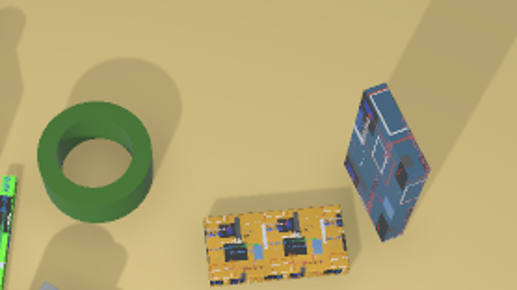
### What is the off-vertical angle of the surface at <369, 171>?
approximately 0°

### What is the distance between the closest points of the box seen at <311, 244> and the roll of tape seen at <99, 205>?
approximately 6.7 cm

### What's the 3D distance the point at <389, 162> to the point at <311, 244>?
approximately 13.9 cm

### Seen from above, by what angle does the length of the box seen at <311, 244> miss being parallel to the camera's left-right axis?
approximately 7°

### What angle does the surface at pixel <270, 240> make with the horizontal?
approximately 0°

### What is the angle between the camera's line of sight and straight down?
approximately 25°

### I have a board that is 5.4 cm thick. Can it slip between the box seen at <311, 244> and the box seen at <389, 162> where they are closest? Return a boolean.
false

